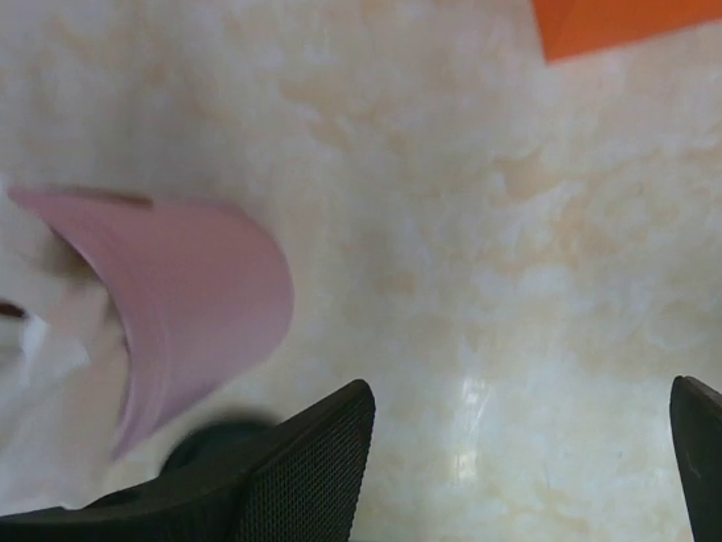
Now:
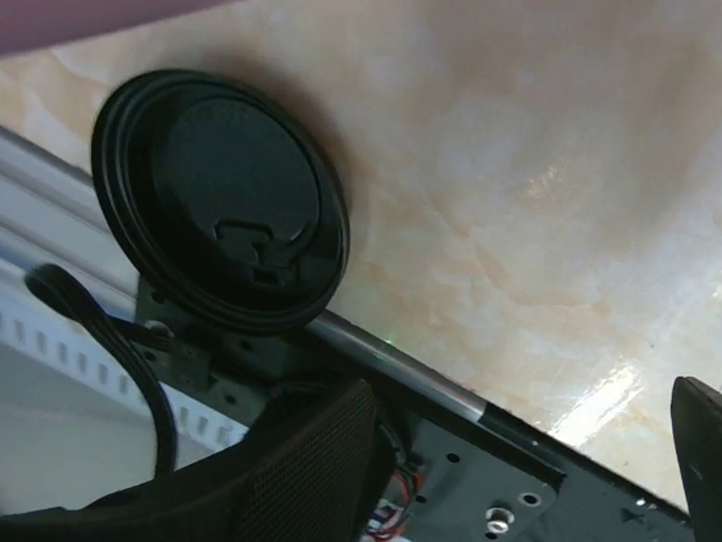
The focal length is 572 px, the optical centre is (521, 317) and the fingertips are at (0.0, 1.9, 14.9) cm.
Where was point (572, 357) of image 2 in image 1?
[460, 490]
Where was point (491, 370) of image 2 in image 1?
[421, 525]
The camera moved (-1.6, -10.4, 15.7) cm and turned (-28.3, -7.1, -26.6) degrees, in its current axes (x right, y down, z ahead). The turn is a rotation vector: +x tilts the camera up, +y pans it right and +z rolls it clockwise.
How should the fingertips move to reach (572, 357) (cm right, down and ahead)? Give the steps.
Match in image 1: (460, 490)
Lens distortion: small
Without the rotation = (460, 490) rotated by (28.3, 7.1, 26.6) degrees = (526, 182)
Shift in y = 182 − 357 = -175 px
Pixels from centre = 182 − 317 = -135 px
Depth = (focal length × move down − pixels from centre × move ahead) ÷ shift = (572 × (-10.4) − (-135) × 15.7) ÷ (-175) = (-5948.8 − (-2119.5)) ÷ (-175) = -3829.3 ÷ (-175) = 21.9 cm
Right of the camera = (x − centre x) × depth ÷ focal length = (572 − 521) × 21.9 ÷ 572 = 2.0 cm
Down from the camera = (y − centre y) × depth ÷ focal length = (357 − 317) × 21.9 ÷ 572 = 1.5 cm
Offset = (right, down, depth) − fingertips = (2.0, 1.5, 21.9) − (0.0, 1.9, 14.9) = (2.0, -0.4, 7.0) cm
If I closed now, would that point be between the fingertips? no
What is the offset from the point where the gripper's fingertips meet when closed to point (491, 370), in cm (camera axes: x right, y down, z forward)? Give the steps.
Match in image 1: (421, 525)
Lens distortion: small
Without the rotation = (421, 525) rotated by (28.3, 7.1, 26.6) degrees = (480, 195)
Shift in y = 195 − 370 = -175 px
Pixels from centre = 195 − 317 = -122 px
Depth = (focal length × move down − pixels from centre × move ahead) ÷ shift = (572 × (-10.4) − (-122) × 15.7) ÷ (-175) = (-5948.8 − (-1915.4)) ÷ (-175) = -4033.4 ÷ (-175) = 23.0 cm
Right of the camera = (x − centre x) × depth ÷ focal length = (491 − 521) × 23.0 ÷ 572 = -1.2 cm
Down from the camera = (y − centre y) × depth ÷ focal length = (370 − 317) × 23.0 ÷ 572 = 2.1 cm
Offset = (right, down, depth) − fingertips = (-1.2, 2.1, 23.0) − (0.0, 1.9, 14.9) = (-1.2, 0.2, 8.1) cm
If I closed now, would that point be between the fingertips? no
